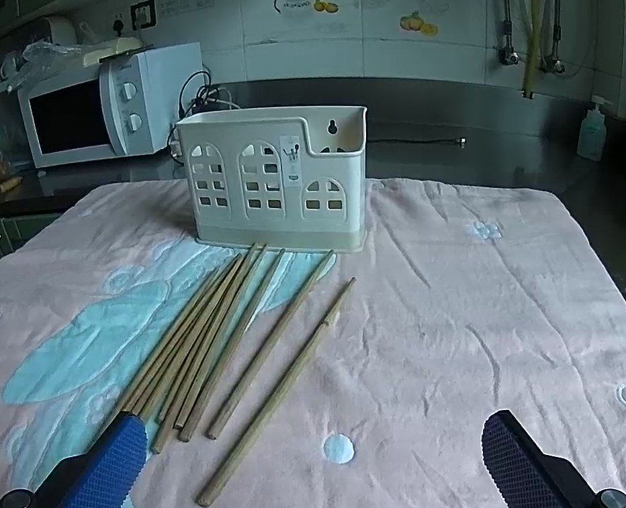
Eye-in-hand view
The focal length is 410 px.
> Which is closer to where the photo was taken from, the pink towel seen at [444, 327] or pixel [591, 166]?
The pink towel seen at [444, 327]
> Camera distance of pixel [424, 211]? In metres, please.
About 0.516m
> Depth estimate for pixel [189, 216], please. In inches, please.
About 21.4in
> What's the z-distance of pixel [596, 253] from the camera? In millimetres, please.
About 435mm
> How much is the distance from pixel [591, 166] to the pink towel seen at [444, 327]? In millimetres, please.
About 758mm
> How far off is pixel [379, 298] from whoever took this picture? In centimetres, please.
About 36.2cm
